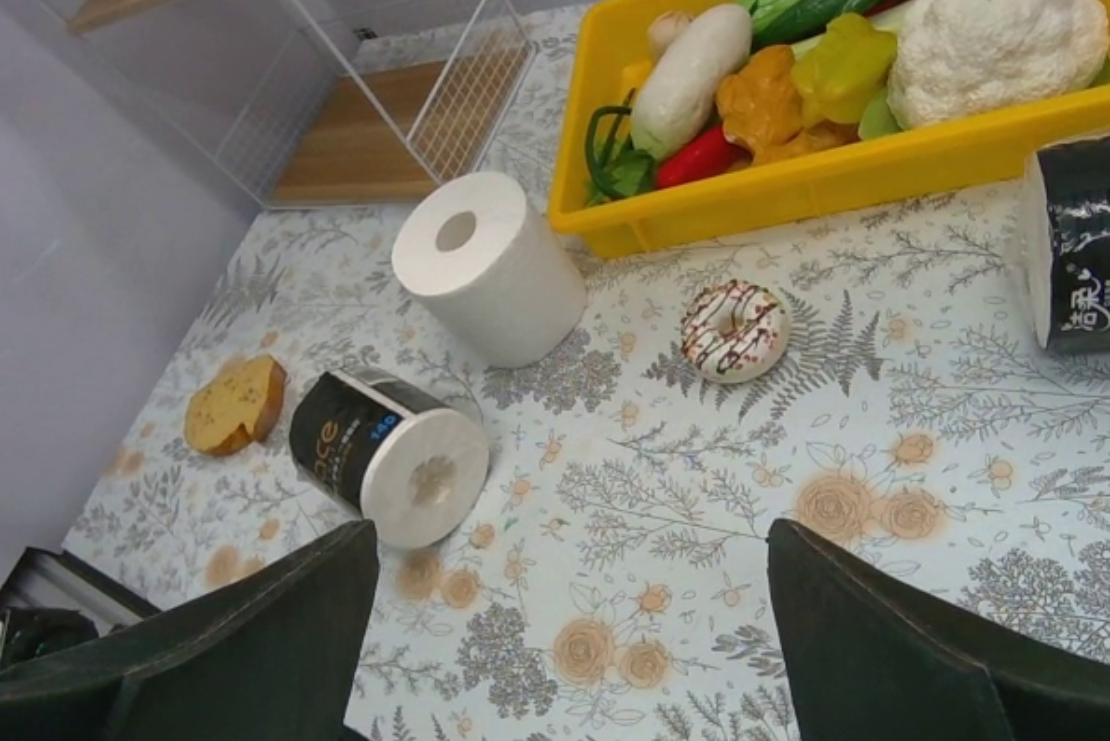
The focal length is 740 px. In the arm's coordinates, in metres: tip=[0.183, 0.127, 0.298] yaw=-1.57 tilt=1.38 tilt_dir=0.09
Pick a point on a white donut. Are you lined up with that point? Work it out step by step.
White donut: at (735, 327)
Spot straight below the gripper: (822, 716)
Offset right in the image ≈ -0.013 m
Offset up in the image ≈ 0.231 m
Image right, in the arm's axes = (cos(yaw), sin(yaw)) = (cos(-1.57), sin(-1.57)) = (0.001, -1.000)
Image up, in the arm's axes = (-sin(yaw), cos(yaw)) = (1.000, 0.001)
Move = offset right × image right + offset up × image up = -0.013 × (0.001, -1.000) + 0.231 × (1.000, 0.001) = (0.231, 0.013) m
New position = tip + move = (0.183, 0.127) + (0.231, 0.013) = (0.414, 0.140) m
Distance to move = √(0.231² + 0.013²) = 0.231 m
Lined up (within 0.02 m)? 0.231 ≥ 0.02, so no
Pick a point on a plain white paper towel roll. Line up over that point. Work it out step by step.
Plain white paper towel roll: at (478, 256)
Spot straight below the gripper: (822, 716)
Offset right in the image ≈ -0.162 m
Offset up in the image ≈ 0.289 m
Image right, in the arm's axes = (cos(yaw), sin(yaw)) = (cos(-1.57), sin(-1.57)) = (0.001, -1.000)
Image up, in the arm's axes = (-sin(yaw), cos(yaw)) = (1.000, 0.001)
Move = offset right × image right + offset up × image up = -0.162 × (0.001, -1.000) + 0.289 × (1.000, 0.001) = (0.289, 0.162) m
New position = tip + move = (0.183, 0.127) + (0.289, 0.162) = (0.472, 0.289) m
Distance to move = √(0.289² + 0.162²) = 0.331 m
Lined up before the move (within 0.02 m)? 0.331 ≥ 0.02, so no
